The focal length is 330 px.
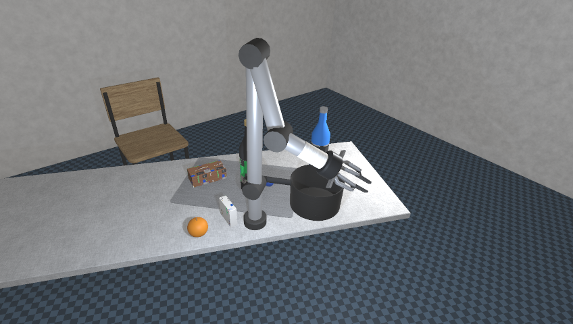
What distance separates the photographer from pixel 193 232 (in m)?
1.07

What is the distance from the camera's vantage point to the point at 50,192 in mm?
1273

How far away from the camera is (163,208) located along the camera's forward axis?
1222 millimetres

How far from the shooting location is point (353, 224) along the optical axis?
1.20 meters

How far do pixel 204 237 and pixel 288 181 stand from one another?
1.154 ft

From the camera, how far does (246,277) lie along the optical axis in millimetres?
2064

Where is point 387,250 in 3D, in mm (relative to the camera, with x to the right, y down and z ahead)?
(703, 618, 2290)

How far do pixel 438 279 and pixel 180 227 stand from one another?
173.2 cm

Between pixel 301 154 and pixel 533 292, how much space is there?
208.5 centimetres

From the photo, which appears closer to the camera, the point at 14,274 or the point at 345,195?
the point at 14,274

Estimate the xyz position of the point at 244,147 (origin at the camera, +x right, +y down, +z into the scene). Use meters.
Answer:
(-0.155, -0.053, 1.208)

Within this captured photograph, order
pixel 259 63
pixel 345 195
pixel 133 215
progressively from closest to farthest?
pixel 259 63 < pixel 133 215 < pixel 345 195

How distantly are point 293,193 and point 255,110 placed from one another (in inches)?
15.65

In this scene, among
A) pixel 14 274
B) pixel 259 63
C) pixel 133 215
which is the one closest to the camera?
pixel 259 63

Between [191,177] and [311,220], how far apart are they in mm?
502

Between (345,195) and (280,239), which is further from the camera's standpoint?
(345,195)

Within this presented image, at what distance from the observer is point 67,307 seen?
6.092 ft

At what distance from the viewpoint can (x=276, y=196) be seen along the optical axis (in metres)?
1.30

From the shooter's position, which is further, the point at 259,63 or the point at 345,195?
the point at 345,195

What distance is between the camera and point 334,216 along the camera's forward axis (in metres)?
1.22

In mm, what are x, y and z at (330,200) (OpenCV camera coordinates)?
(154, 133, 1147)

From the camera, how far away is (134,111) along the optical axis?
2522 mm

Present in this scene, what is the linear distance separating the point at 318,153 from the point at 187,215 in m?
0.58
